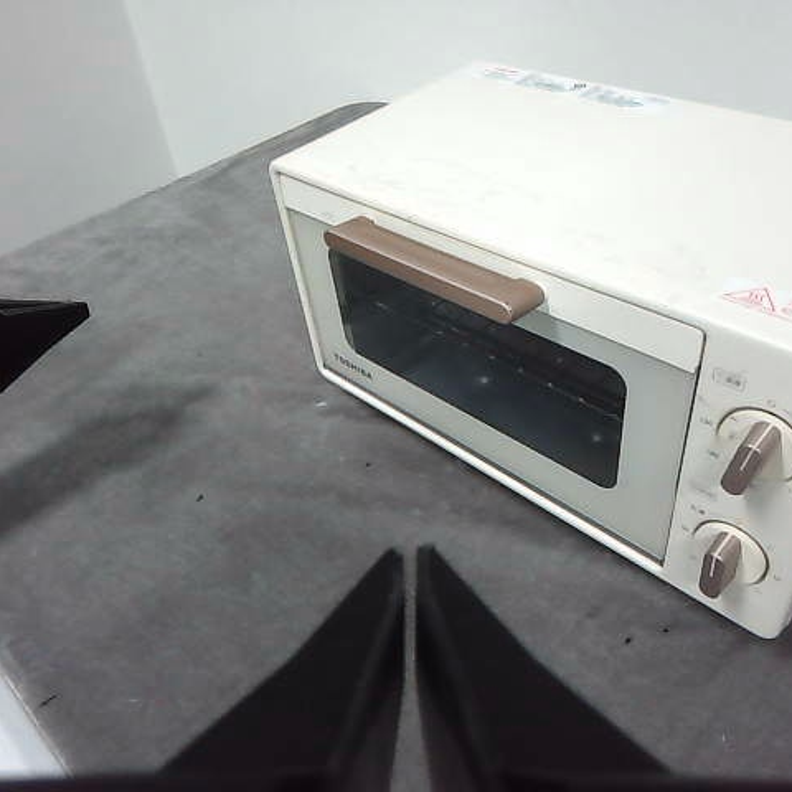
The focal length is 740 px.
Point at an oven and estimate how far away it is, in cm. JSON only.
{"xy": [591, 315], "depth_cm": 35.0}
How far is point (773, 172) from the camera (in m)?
0.391
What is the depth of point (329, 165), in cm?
45.8
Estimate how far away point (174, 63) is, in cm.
140.8
